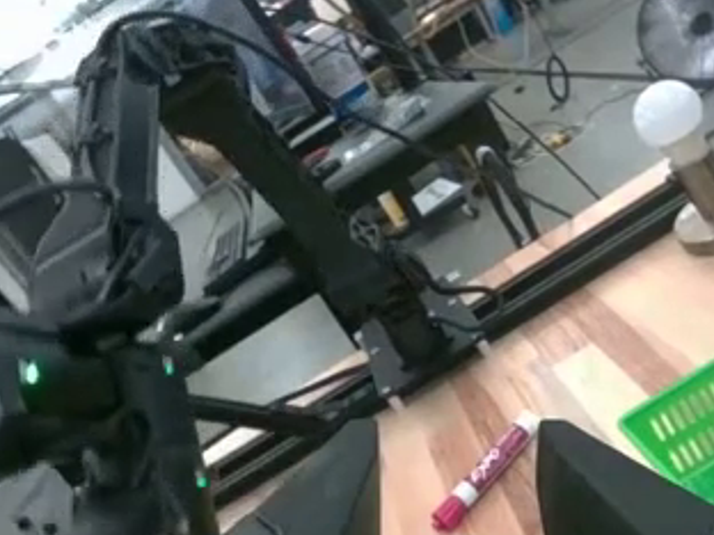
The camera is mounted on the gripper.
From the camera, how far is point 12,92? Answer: Its depth is about 4.142 metres.
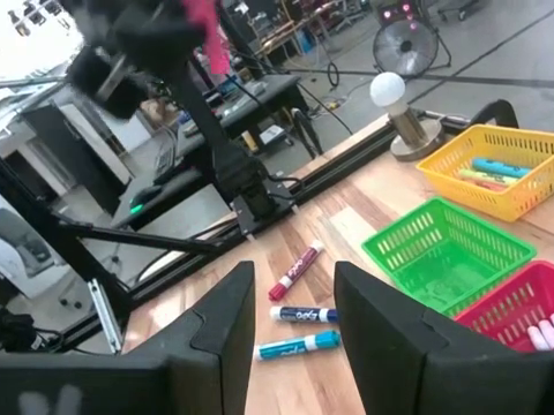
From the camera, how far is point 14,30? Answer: Its depth is about 3.662 metres.
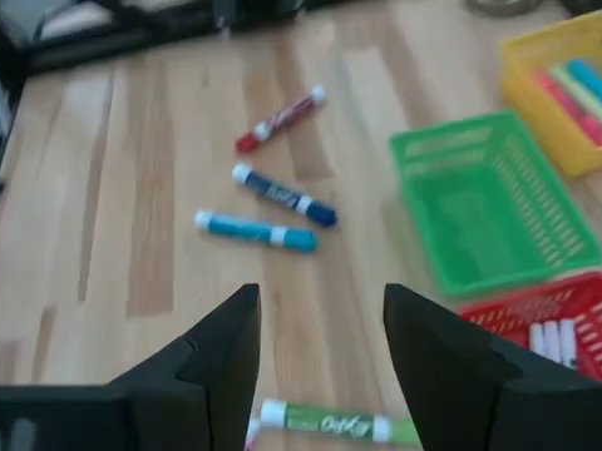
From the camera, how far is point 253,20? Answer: Its depth is about 0.543 metres.
